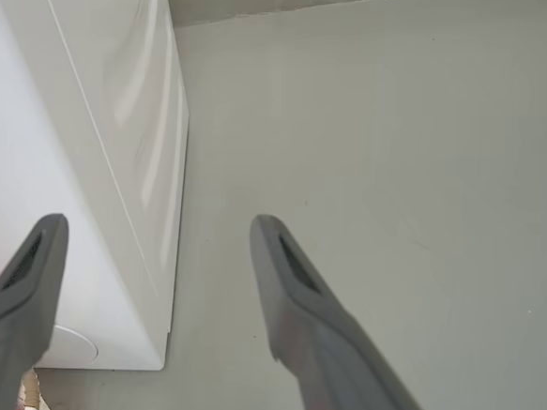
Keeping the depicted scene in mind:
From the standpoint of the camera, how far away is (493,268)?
561mm

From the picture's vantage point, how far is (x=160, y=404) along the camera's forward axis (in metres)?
0.463

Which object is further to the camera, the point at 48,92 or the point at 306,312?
the point at 48,92

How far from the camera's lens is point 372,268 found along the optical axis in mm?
563

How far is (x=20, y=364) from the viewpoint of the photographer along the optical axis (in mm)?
70

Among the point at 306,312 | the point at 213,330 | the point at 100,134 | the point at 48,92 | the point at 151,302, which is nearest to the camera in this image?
the point at 306,312

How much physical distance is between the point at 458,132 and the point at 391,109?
9.2 cm

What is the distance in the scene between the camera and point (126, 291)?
0.347 metres

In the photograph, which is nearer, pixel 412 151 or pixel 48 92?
pixel 48 92

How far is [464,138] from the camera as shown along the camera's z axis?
2.255 feet

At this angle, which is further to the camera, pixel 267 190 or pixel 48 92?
pixel 267 190

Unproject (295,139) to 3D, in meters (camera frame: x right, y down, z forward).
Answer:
(0.029, -0.096, 0.699)

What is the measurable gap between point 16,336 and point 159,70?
479 millimetres

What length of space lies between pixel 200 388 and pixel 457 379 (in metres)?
0.233

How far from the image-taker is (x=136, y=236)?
377mm

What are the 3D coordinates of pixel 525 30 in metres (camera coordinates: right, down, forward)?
(0.396, -0.284, 0.838)

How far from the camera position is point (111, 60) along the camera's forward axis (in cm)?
32.1

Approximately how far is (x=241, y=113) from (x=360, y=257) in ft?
0.977

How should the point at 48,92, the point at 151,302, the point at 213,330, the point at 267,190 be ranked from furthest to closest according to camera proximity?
the point at 267,190 > the point at 213,330 > the point at 151,302 > the point at 48,92

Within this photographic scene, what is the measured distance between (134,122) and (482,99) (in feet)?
1.777

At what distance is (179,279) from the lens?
0.551 meters

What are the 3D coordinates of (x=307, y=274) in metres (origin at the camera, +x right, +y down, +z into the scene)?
(0.005, 0.012, 0.089)

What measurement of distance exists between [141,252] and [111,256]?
7.7cm
